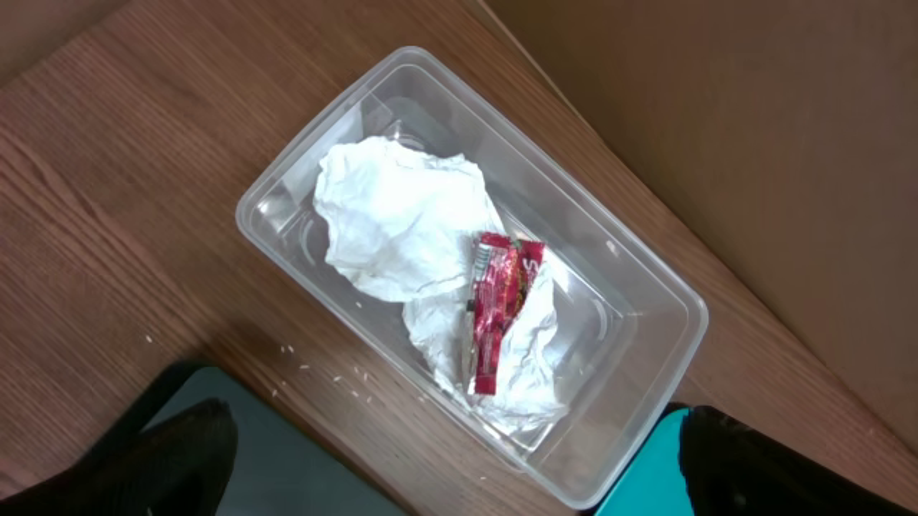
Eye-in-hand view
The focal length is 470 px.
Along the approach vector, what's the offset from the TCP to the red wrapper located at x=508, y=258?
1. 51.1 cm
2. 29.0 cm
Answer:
2
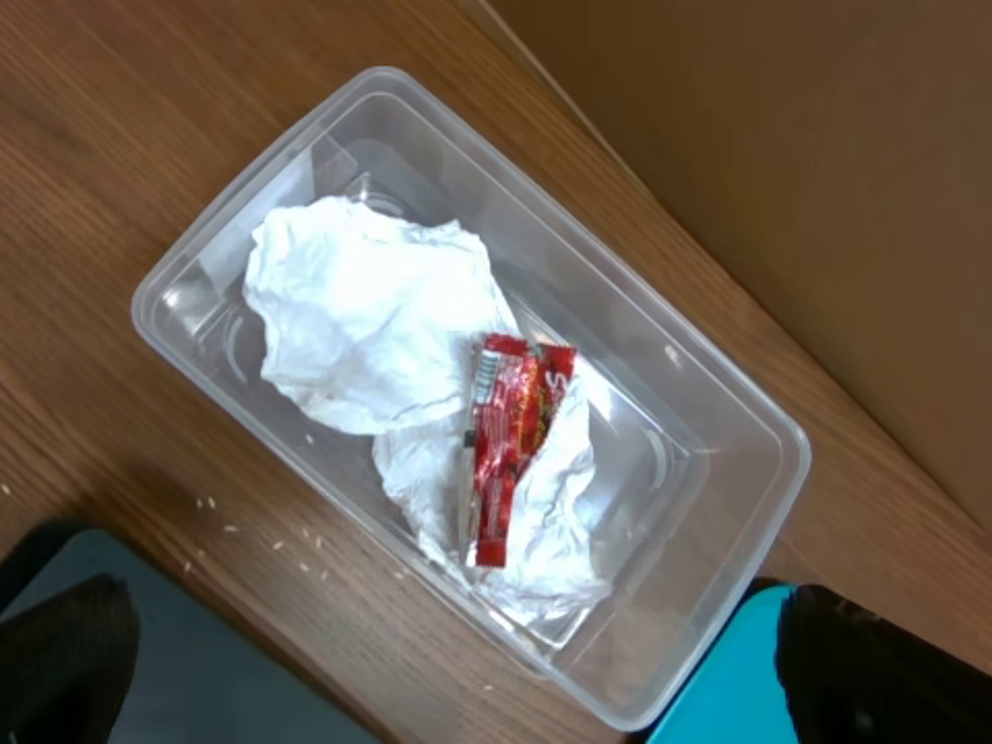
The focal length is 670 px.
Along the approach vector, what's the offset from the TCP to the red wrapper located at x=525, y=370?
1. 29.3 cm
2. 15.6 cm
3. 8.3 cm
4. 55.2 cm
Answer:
1
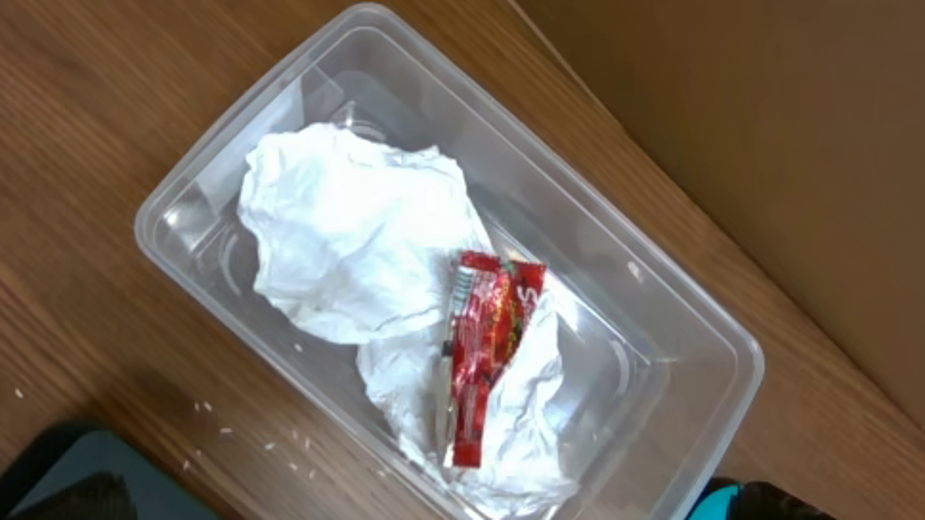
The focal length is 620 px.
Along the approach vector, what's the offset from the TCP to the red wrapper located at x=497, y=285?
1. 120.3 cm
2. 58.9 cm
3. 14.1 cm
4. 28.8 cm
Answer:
4
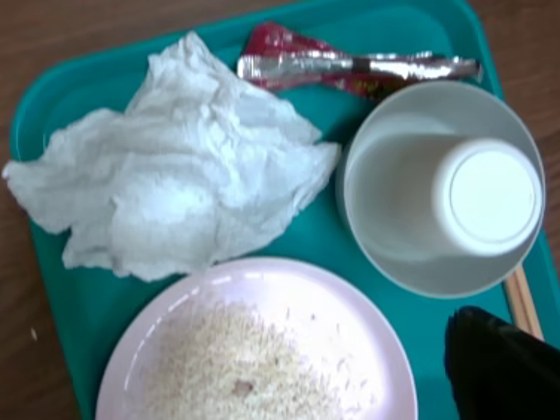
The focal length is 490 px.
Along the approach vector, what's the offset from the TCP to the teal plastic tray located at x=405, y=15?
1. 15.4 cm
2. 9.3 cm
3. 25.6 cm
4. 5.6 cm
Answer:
3
